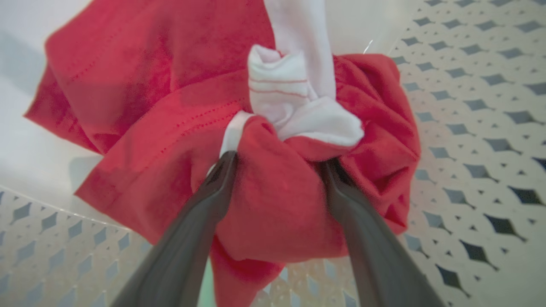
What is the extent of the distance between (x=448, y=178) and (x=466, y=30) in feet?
0.29

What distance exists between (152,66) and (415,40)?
0.17 m

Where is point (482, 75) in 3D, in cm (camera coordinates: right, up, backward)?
(10.9, 3.7, -10.4)

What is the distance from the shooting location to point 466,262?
8.3 centimetres

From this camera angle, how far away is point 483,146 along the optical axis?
0.310 ft

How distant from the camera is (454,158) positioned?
102mm

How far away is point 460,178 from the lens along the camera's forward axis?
97mm

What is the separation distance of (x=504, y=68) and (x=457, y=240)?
0.09m

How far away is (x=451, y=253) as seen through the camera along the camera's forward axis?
8.8 centimetres

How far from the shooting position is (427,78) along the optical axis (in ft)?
0.41

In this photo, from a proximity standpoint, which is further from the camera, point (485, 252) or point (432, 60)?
point (432, 60)

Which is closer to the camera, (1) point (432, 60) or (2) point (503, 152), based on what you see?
(2) point (503, 152)

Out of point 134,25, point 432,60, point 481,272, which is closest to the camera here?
point 481,272

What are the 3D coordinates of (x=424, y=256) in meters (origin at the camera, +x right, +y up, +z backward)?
(0.071, -0.052, -0.095)

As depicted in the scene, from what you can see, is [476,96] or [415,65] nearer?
[476,96]

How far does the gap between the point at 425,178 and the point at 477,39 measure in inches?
3.26

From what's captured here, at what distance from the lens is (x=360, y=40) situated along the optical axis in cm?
15.2

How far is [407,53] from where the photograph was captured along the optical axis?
0.14m

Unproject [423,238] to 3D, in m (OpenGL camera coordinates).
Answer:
(0.073, -0.045, -0.099)

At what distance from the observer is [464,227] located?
8.9 centimetres

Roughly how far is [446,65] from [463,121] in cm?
3.8

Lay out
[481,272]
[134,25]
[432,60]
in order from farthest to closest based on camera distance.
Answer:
[432,60] > [134,25] > [481,272]

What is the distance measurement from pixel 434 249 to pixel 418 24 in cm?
14.3
